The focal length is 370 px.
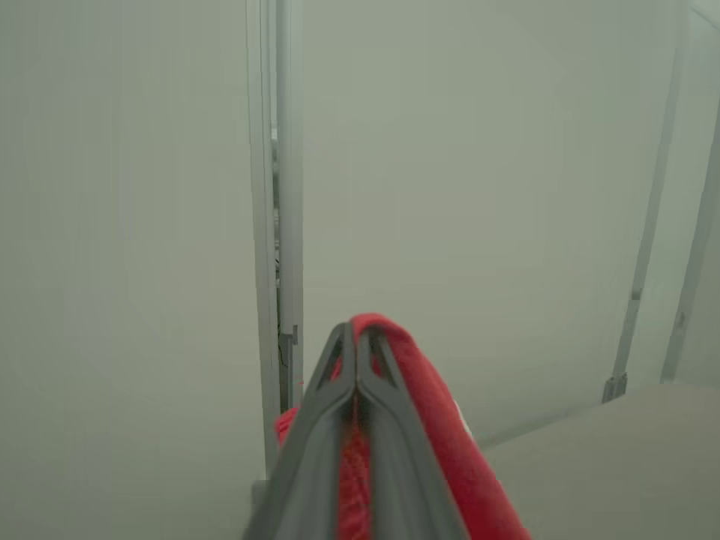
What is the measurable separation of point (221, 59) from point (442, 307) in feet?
1.75

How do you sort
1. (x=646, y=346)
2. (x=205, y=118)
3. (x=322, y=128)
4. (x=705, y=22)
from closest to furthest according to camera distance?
1. (x=205, y=118)
2. (x=322, y=128)
3. (x=705, y=22)
4. (x=646, y=346)

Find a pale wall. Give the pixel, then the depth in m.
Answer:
(58, 224), 0.424 m

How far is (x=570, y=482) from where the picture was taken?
401 millimetres

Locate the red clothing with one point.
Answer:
(427,419)

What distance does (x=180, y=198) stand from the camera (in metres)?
0.48

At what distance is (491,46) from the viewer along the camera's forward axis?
64.2 centimetres

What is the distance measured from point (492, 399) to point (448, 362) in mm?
181

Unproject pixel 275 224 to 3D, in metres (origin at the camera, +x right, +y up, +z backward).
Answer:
(-0.126, 0.067, -0.551)

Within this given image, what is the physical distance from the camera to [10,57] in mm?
383

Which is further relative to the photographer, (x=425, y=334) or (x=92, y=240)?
(x=425, y=334)

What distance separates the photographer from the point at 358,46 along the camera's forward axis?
0.55 m

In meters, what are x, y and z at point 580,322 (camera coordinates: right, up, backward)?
(0.546, -0.132, -0.908)

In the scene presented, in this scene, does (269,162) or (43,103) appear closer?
(43,103)

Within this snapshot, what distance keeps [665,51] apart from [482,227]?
24.14 inches

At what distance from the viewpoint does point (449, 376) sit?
0.75m

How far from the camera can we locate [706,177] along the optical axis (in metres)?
0.97

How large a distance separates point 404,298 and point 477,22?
0.47m

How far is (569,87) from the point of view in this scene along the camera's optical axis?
2.408 ft
